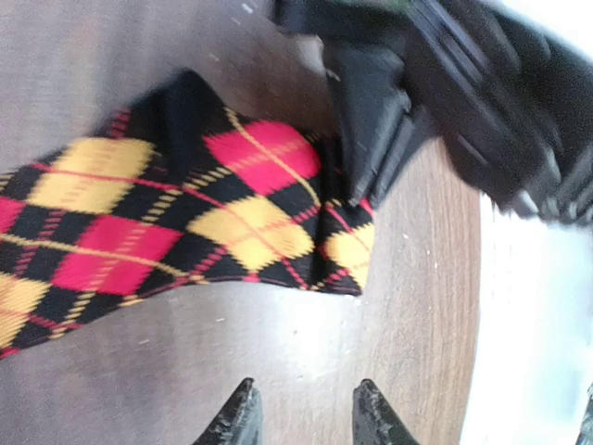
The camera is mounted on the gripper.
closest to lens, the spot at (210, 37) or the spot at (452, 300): the spot at (210, 37)
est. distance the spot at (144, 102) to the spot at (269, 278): 10 cm
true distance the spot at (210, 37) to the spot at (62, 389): 19 cm
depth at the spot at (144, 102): 12 cm
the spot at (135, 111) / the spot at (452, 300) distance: 22 cm
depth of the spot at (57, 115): 10 cm
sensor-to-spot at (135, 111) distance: 12 cm
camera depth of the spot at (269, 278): 14 cm
